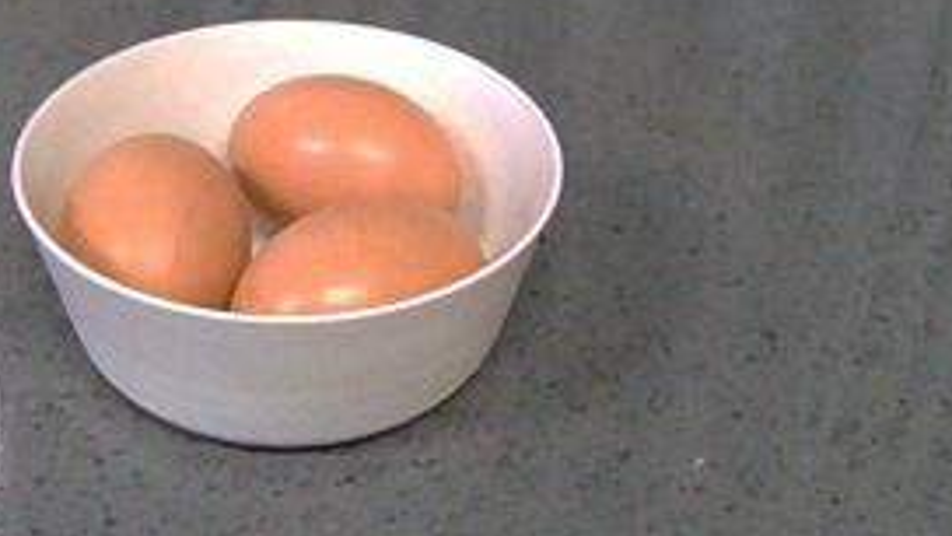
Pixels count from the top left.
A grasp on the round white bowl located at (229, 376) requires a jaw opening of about 10.8 centimetres.
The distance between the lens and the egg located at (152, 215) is 29.2 centimetres.
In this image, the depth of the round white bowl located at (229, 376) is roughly 26.9 centimetres.
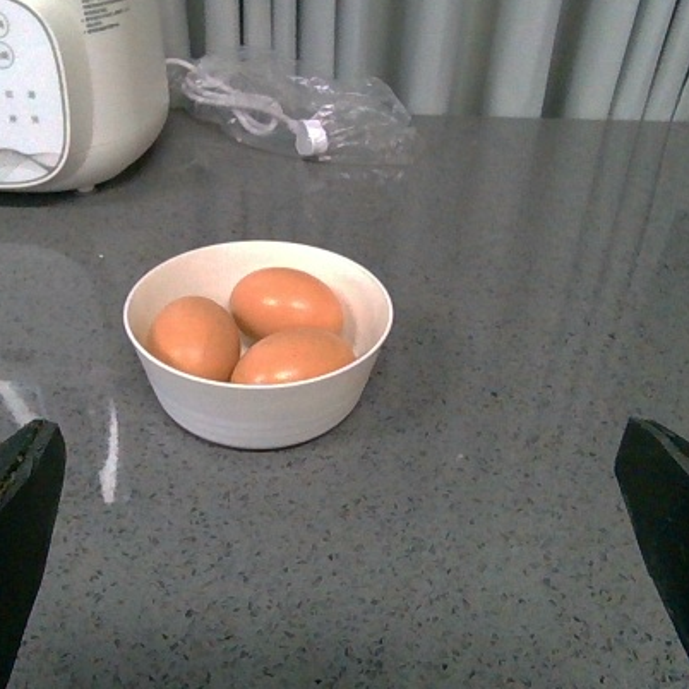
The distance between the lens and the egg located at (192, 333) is 29.3 centimetres.
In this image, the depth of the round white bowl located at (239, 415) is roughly 27.0 centimetres.
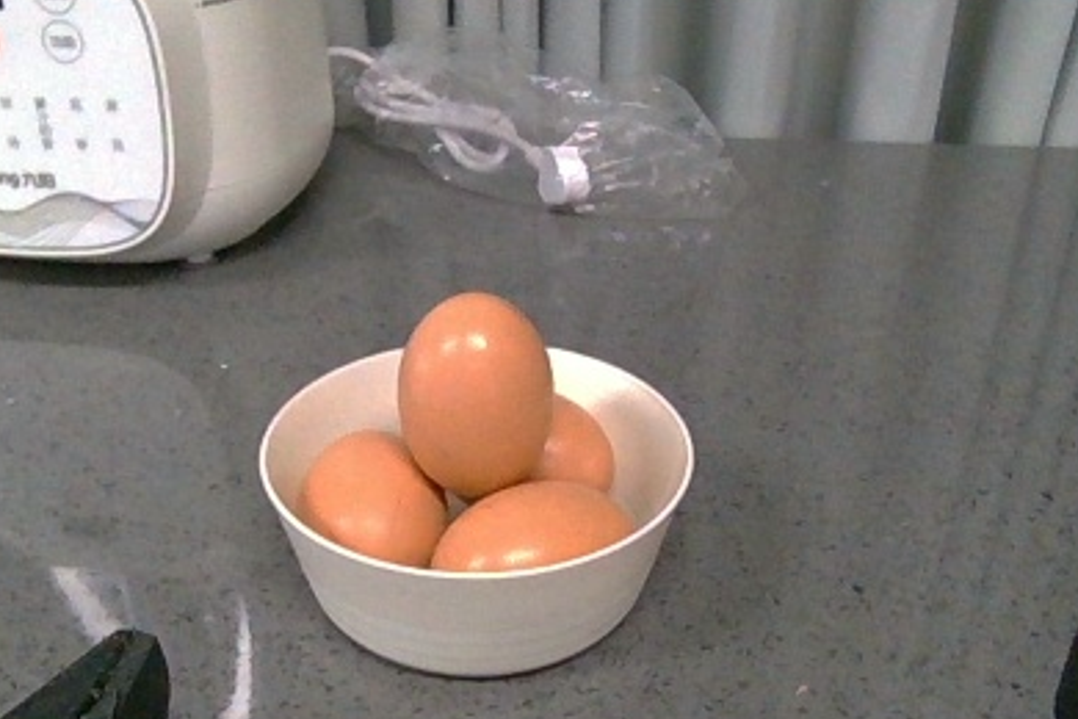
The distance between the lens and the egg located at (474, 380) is 28.2 centimetres.
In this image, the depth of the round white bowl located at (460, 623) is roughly 27.1 centimetres.
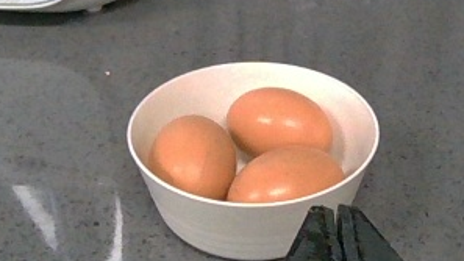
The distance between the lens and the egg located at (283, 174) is 26.9 centimetres.
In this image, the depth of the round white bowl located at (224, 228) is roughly 26.1 centimetres.
